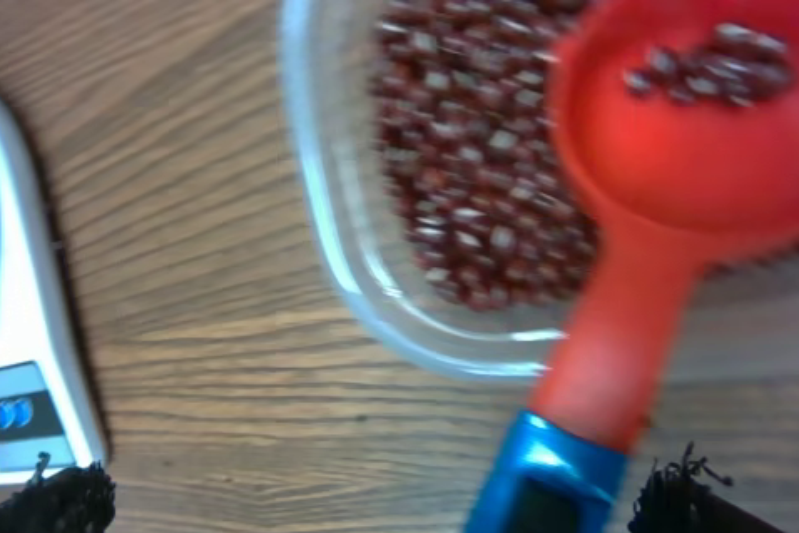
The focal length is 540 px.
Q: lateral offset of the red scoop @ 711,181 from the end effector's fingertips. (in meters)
right by 0.076
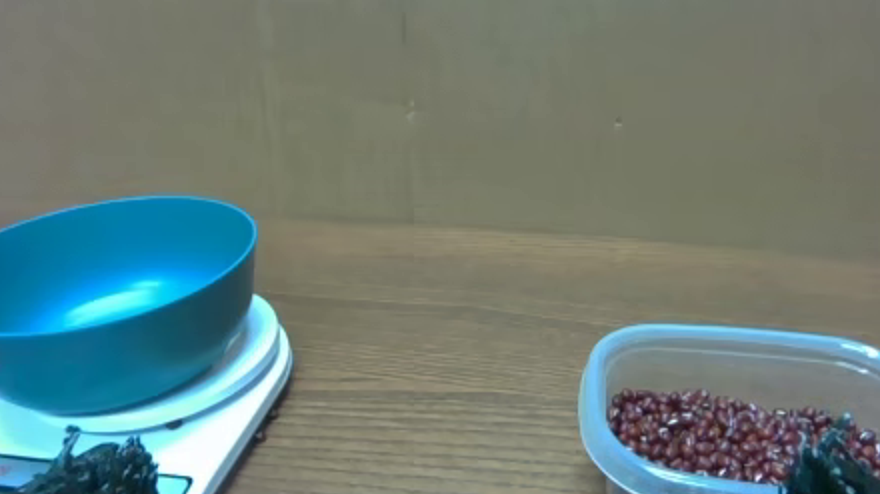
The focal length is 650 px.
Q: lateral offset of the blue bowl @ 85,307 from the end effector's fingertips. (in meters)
left by 0.250
